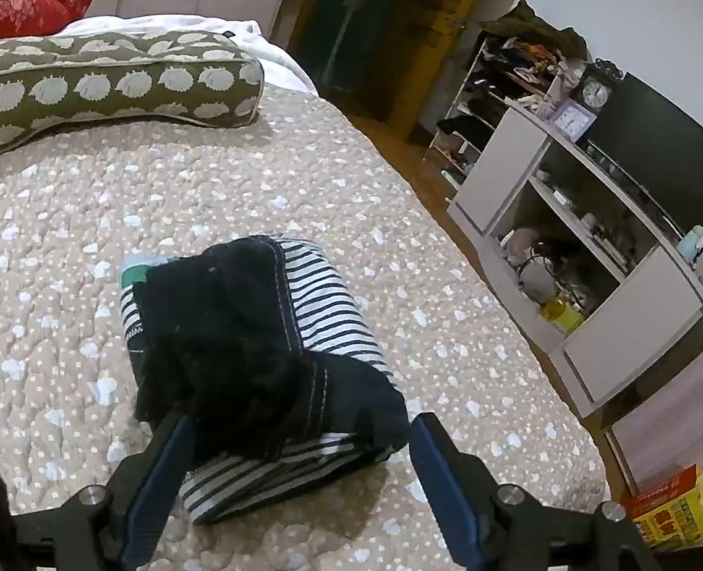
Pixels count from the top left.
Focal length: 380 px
[request] Need depth of pixel (306, 263) from the camera. (in inches) Leave out the unit.
[reply] 9.0
[request] Need depth of pixel (316, 262) from the camera. (in inches) Leave out the unit.
[reply] 9.1
[request] Need depth of pixel (546, 432) from the camera. (in inches) Leave out the unit.
[reply] 12.0
